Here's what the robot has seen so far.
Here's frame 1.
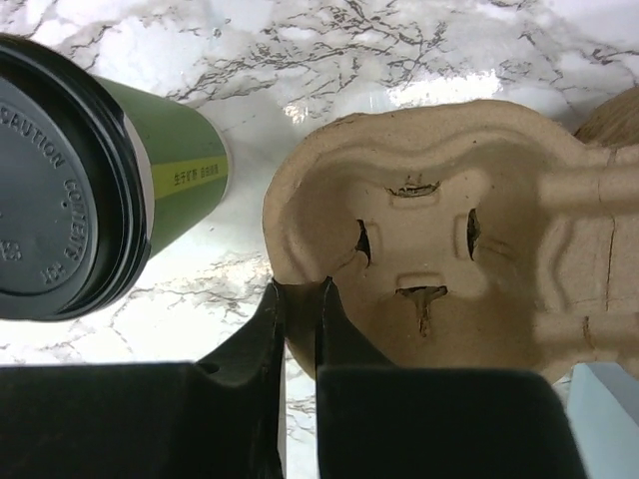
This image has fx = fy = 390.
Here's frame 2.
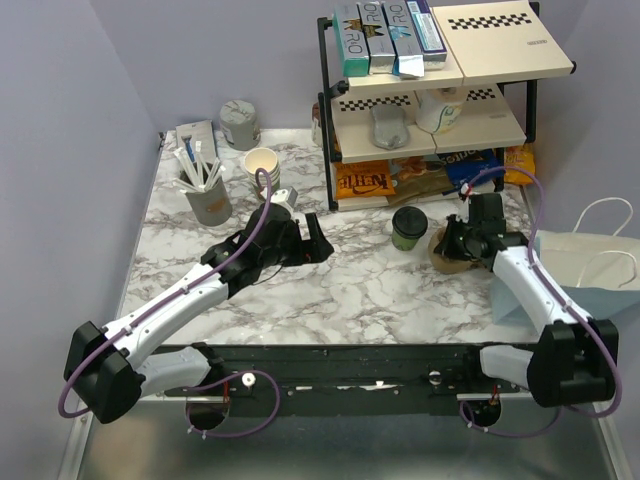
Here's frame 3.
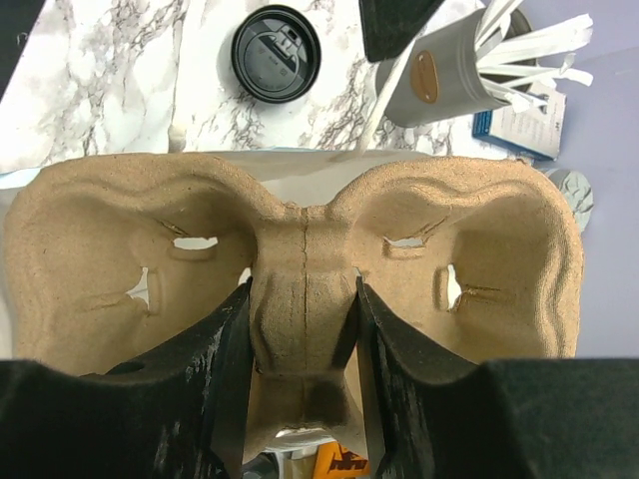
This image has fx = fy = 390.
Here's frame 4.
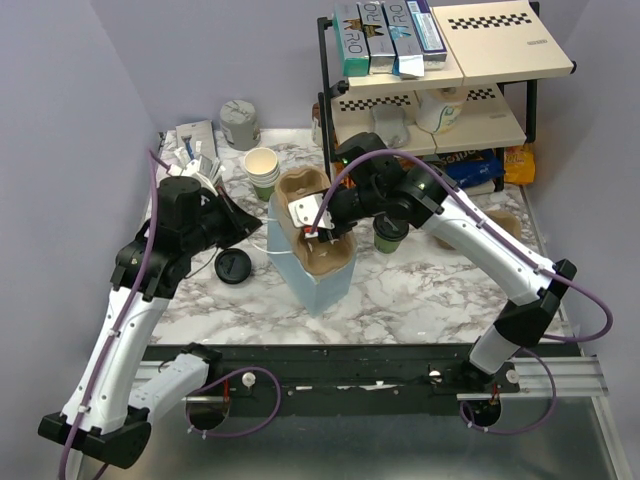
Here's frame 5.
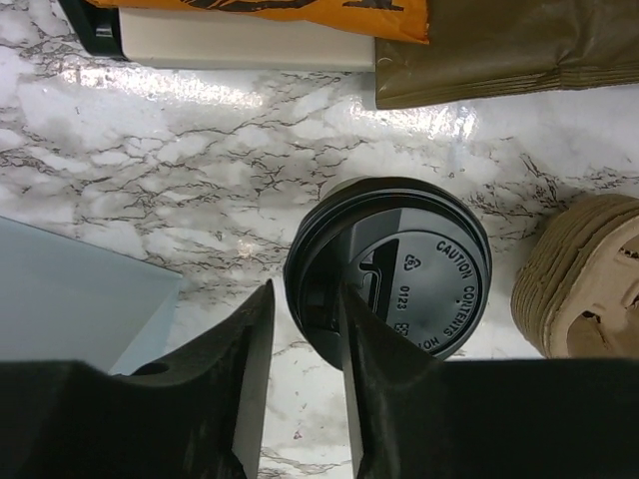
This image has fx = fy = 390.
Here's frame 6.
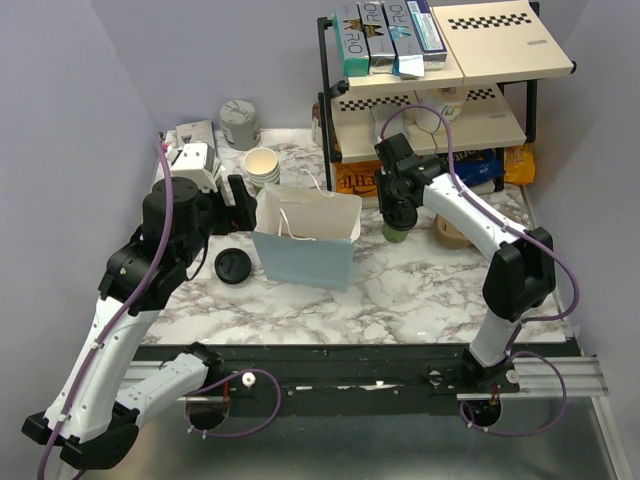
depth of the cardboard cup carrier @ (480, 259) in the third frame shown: 7 in
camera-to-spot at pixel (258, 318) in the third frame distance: 5 in
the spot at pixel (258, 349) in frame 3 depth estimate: 5 in
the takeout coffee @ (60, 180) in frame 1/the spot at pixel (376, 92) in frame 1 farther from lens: The spot at pixel (376, 92) in frame 1
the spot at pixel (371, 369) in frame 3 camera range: 4 in
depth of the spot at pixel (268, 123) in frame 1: 8 in
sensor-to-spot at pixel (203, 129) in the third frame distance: 16 in
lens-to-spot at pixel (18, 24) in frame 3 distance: 13 in
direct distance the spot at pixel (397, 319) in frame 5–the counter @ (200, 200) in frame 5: 7 in
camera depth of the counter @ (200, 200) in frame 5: 11 in
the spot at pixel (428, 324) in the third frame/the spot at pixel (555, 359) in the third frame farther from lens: The spot at pixel (428, 324) in the third frame
